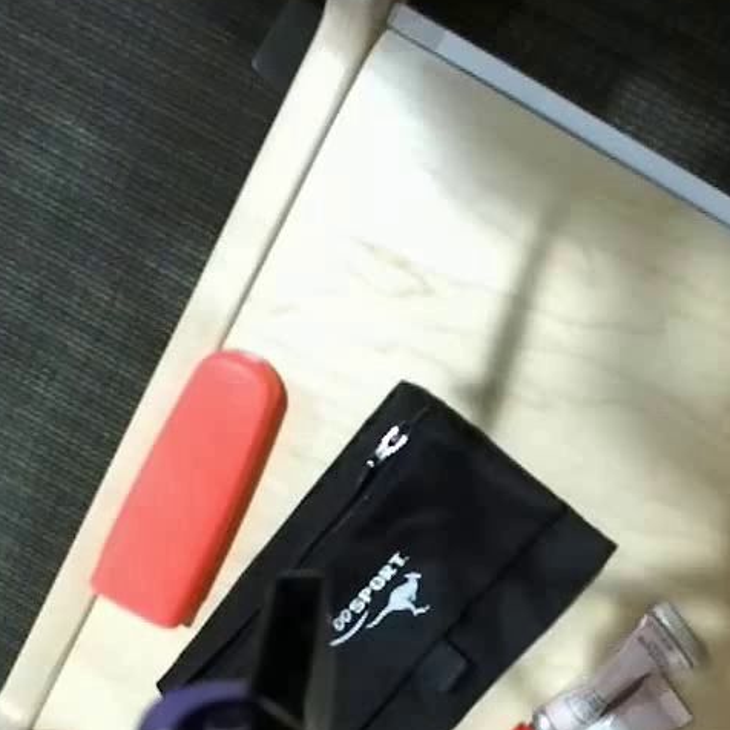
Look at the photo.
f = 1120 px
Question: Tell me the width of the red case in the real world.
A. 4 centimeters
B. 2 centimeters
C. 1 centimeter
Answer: A

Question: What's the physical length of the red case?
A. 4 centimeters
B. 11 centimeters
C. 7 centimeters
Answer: B

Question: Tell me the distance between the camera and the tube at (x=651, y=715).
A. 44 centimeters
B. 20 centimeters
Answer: A

